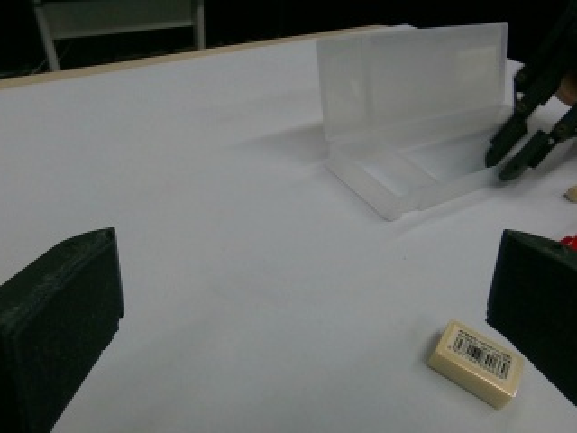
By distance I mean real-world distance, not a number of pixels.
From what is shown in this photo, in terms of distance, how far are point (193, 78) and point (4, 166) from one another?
0.210 m

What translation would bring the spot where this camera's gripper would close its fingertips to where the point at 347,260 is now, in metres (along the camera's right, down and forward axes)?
(0.029, 0.018, 0.112)

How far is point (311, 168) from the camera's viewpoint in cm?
29.6

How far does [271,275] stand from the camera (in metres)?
0.211

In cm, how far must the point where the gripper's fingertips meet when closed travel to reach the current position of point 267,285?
9.7

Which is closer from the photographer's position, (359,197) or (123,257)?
(123,257)

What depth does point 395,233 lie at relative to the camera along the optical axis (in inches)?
9.76

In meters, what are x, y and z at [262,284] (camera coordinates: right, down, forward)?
(-0.014, 0.036, 0.206)

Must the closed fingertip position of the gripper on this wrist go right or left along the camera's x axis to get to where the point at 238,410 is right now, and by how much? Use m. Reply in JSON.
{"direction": "left", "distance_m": 0.024}

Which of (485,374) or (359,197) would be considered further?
(359,197)

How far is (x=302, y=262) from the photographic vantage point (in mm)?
220

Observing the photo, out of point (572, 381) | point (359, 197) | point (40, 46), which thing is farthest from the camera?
point (40, 46)

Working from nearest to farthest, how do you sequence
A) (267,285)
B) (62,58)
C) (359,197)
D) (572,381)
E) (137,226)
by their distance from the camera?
(572,381)
(267,285)
(137,226)
(359,197)
(62,58)

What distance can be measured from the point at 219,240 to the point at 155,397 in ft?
0.309

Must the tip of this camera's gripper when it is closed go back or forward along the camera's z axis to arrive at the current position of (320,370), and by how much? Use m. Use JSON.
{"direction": "forward", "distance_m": 0.058}

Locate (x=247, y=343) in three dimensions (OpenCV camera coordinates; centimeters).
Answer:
(-1.9, 5.8, 17.8)

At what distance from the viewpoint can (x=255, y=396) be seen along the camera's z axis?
0.526 feet

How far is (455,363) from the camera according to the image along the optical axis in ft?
0.551

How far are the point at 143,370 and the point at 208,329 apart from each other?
0.033 m

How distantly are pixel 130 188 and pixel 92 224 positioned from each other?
39 mm

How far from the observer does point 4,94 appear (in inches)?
13.50

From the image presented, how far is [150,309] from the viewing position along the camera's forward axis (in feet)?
0.612

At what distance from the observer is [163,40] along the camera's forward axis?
208.1 centimetres

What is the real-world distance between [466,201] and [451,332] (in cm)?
13.4

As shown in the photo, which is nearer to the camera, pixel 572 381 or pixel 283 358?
pixel 572 381

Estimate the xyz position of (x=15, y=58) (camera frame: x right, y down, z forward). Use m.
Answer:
(-1.163, -0.672, 1.600)

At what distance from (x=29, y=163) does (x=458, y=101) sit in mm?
352
